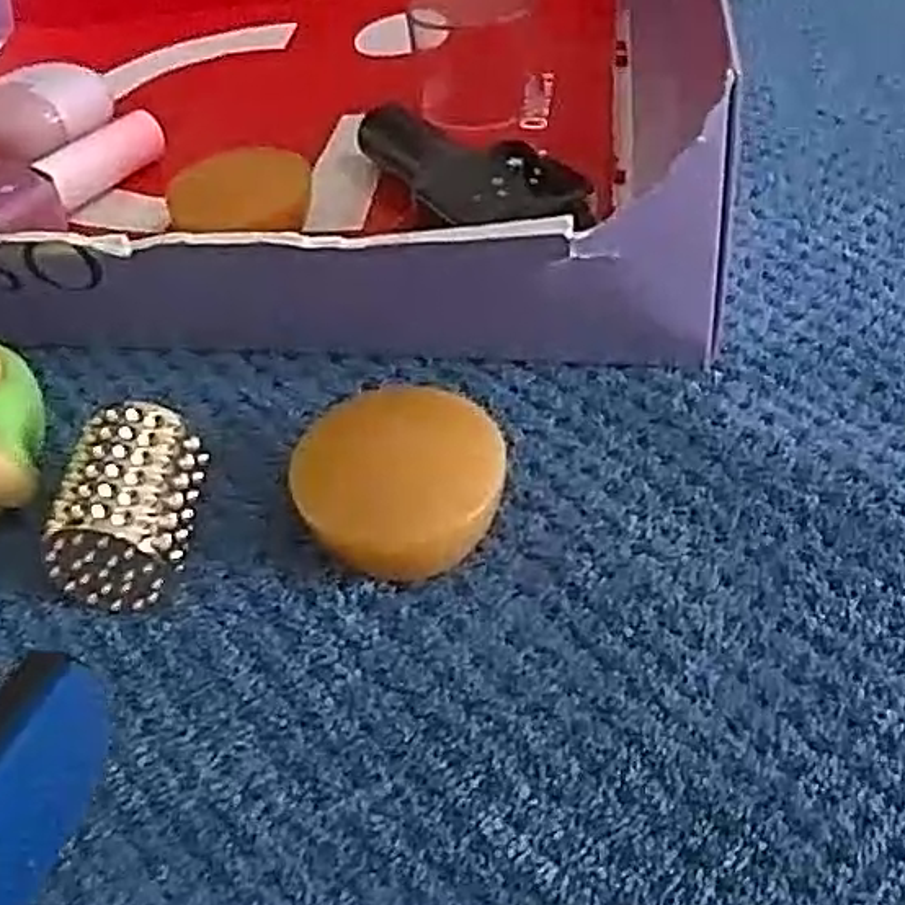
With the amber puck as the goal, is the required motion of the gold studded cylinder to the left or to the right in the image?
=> right
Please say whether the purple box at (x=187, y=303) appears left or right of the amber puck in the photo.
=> left
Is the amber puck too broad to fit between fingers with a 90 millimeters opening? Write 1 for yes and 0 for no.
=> 0
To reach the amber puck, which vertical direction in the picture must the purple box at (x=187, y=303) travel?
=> down
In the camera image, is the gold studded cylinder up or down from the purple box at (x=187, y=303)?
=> down
